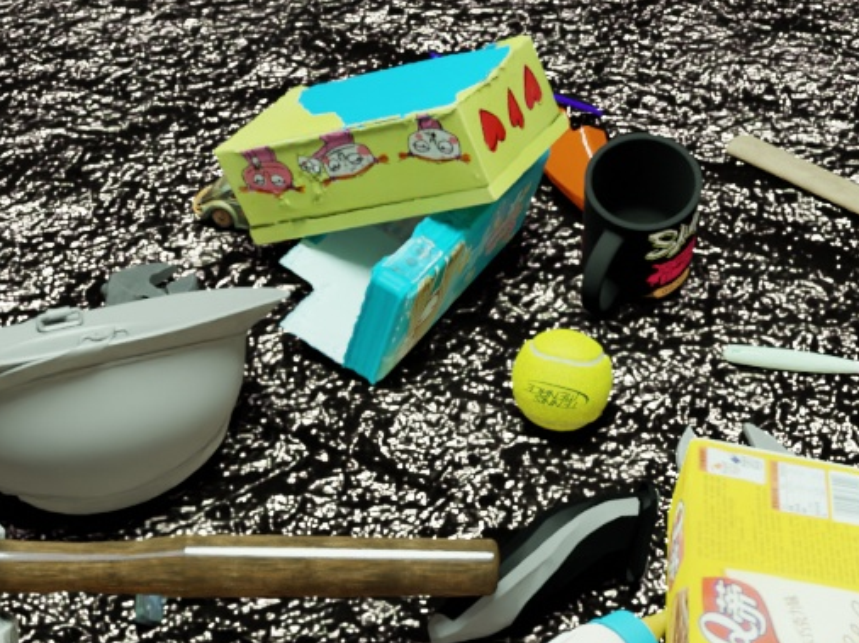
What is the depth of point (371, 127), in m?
1.056
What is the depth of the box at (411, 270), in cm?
110.7
